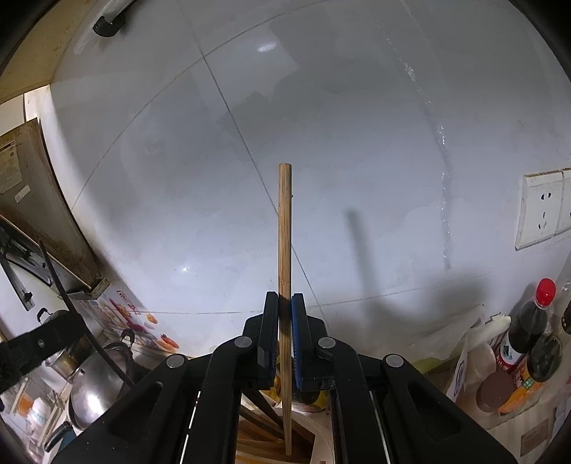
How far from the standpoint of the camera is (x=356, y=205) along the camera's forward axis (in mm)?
203

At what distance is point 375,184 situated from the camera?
0.188 metres

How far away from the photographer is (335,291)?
263mm

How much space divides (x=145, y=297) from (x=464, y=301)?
57.5 centimetres

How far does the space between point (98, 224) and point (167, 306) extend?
0.706 feet

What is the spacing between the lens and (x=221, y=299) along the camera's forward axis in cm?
32.3

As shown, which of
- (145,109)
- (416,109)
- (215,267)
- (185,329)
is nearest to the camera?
(416,109)

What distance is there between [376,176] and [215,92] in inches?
6.82

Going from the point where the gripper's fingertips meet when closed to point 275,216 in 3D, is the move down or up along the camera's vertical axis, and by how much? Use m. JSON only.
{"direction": "up", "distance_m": 0.063}

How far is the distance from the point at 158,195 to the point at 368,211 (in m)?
0.250

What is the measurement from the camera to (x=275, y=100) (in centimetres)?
16.6

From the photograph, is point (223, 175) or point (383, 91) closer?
point (383, 91)

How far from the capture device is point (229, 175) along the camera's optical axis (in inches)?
8.46

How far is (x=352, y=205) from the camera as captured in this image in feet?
0.668

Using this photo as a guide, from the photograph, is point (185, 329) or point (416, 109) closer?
point (416, 109)

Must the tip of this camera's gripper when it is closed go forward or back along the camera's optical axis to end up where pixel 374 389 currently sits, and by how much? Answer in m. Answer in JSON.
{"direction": "back", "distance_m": 0.068}

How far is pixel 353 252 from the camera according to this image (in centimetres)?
23.0

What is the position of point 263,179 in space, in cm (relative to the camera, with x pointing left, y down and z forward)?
(2.1, -6.1, 21.1)

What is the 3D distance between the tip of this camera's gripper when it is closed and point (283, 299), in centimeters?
1.7

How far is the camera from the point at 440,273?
0.216m

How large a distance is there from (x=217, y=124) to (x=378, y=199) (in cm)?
17.3

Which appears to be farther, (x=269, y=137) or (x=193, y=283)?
(x=193, y=283)

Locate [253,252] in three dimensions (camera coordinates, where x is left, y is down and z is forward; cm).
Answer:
(3.6, 1.3, 26.0)

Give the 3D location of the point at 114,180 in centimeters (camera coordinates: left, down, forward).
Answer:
(25.5, -9.2, 25.0)

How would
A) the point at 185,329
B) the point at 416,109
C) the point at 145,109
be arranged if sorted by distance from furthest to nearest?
1. the point at 185,329
2. the point at 145,109
3. the point at 416,109

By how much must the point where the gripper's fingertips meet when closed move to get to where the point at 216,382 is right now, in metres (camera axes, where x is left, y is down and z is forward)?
(0.021, 0.005, -0.076)
